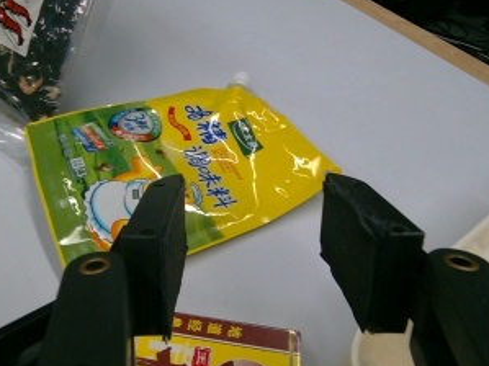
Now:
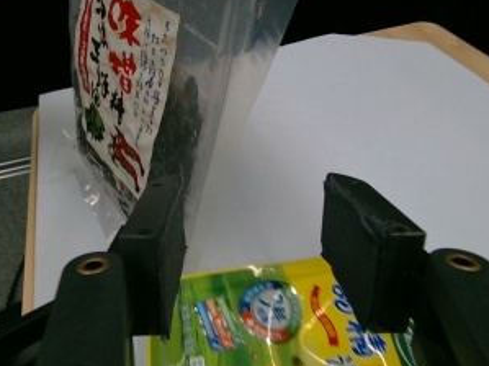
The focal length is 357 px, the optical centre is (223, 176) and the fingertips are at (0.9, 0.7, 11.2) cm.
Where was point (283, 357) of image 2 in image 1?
[148, 150]
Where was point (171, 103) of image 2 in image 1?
out of view
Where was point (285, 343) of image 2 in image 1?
[149, 142]
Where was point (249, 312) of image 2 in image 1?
[117, 127]
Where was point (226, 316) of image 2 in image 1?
[98, 132]
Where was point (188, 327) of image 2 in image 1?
[67, 144]
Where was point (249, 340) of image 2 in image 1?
[119, 142]
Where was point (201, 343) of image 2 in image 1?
[79, 150]
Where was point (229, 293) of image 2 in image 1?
[100, 119]
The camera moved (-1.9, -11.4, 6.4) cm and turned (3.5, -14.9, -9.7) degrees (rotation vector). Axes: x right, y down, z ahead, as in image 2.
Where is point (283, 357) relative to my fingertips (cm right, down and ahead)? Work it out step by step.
Same point in image 1: (148, 150)
Lens distortion: small
Without the rotation = (148, 150) rotated by (-3.5, 14.9, 9.7) degrees = (245, 168)
Parallax in y = 168 - 357 = -189 px
Pixels from centre = 168 - 176 = -8 px
Depth = (focal length · move down - pixels from centre · move ahead) / parallax = (357 · (-11.4) - (-8) · 6.4) / (-189) = (-4069.8 - (-51.2)) / (-189) = -4018.6 / (-189) = 21.3 cm
Right of the camera = (x - centre x) · depth / focal length = (283 - 223) · 21.3 / 357 = 3.6 cm
Down from the camera = (y - centre y) · depth / focal length = (357 - 176) · 21.3 / 357 = 10.8 cm
From the fingertips = (right, down, depth) - fingertips = (3.6, 10.8, 21.3) - (0.9, 0.7, 11.2) = (2.7, 10.1, 10.1) cm
Would closing now pinch that exact spot? no
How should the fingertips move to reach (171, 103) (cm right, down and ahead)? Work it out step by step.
Same point in image 1: out of view, so can't triangulate
Depth ≈ 19.0 cm
Right of the camera = (x - centre x) · depth / focal length = (171 - 223) · 19.0 / 357 = -2.8 cm
Down from the camera = (y - centre y) · depth / focal length = (103 - 176) · 19.0 / 357 = -3.9 cm
From the fingertips = (right, down, depth) - fingertips = (-2.8, -3.9, 19.0) - (0.9, 0.7, 11.2) = (-3.7, -4.6, 7.8) cm
Would closing now pinch that exact spot? no
